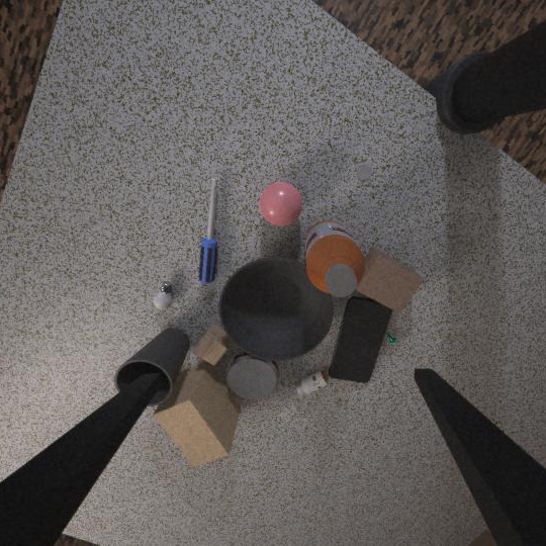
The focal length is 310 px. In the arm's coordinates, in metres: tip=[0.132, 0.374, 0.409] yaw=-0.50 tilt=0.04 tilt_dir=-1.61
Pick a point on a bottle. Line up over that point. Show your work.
Bottle: at (333, 259)
Where the gripper would land: (297, 229)
Offset right in the picture ≈ 0.037 m
Offset up in the picture ≈ -0.004 m
Picture right, in the arm's axes = (cos(yaw), sin(yaw)) = (cos(-0.50), sin(-0.50)) = (0.878, -0.479)
Picture up, in the arm's axes = (-sin(yaw), cos(yaw)) = (0.479, 0.878)
Move = offset right × picture right + offset up × picture up = 0.037 × (0.878, -0.479) + (-0.004) × (0.479, 0.878) = (0.031, -0.021) m
Target = tip + move = (0.132, 0.374) + (0.031, -0.021) = (0.163, 0.353) m
Distance to move = √(0.031² + (-0.021)²) = 0.037 m
Lined up before moving (within 0.02 m)? 0.037 ≥ 0.02, so no
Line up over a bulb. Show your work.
Bulb: at (164, 296)
Where the gripper would land: (297, 229)
Offset right in the picture ≈ -0.198 m
Offset up in the picture ≈ -0.091 m
Picture right, in the arm's axes = (cos(yaw), sin(yaw)) = (cos(-0.50), sin(-0.50)) = (0.878, -0.479)
Picture up, in the arm's axes = (-sin(yaw), cos(yaw)) = (0.479, 0.878)
Move = offset right × picture right + offset up × picture up = -0.198 × (0.878, -0.479) + (-0.091) × (0.479, 0.878) = (-0.217, 0.015) m
Target = tip + move = (0.132, 0.374) + (-0.217, 0.015) = (-0.085, 0.389) m
Distance to move = √((-0.217)² + 0.015²) = 0.218 m
Lined up before moving (within 0.02 m)? 0.218 ≥ 0.02, so no
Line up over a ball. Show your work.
Ball: at (281, 203)
Where the gripper would land: (297, 229)
Offset right in the picture ≈ -0.018 m
Offset up in the picture ≈ 0.044 m
Picture right, in the arm's axes = (cos(yaw), sin(yaw)) = (cos(-0.50), sin(-0.50)) = (0.878, -0.479)
Picture up, in the arm's axes = (-sin(yaw), cos(yaw)) = (0.479, 0.878)
Move = offset right × picture right + offset up × picture up = -0.018 × (0.878, -0.479) + 0.044 × (0.479, 0.878) = (0.005, 0.047) m
Target = tip + move = (0.132, 0.374) + (0.005, 0.047) = (0.137, 0.421) m
Distance to move = √(0.005² + 0.047²) = 0.047 m
Lined up before moving (within 0.02 m)? 0.047 ≥ 0.02, so no
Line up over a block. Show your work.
Block: at (212, 345)
Where the gripper would land: (297, 229)
Offset right in the picture ≈ -0.131 m
Offset up in the picture ≈ -0.164 m
Picture right, in the arm's axes = (cos(yaw), sin(yaw)) = (cos(-0.50), sin(-0.50)) = (0.878, -0.479)
Picture up, in the arm's axes = (-sin(yaw), cos(yaw)) = (0.479, 0.878)
Move = offset right × picture right + offset up × picture up = -0.131 × (0.878, -0.479) + (-0.164) × (0.479, 0.878) = (-0.194, -0.081) m
Target = tip + move = (0.132, 0.374) + (-0.194, -0.081) = (-0.062, 0.293) m
Distance to move = √((-0.194)² + (-0.081)²) = 0.210 m
Lined up before moving (within 0.02 m)? 0.210 ≥ 0.02, so no
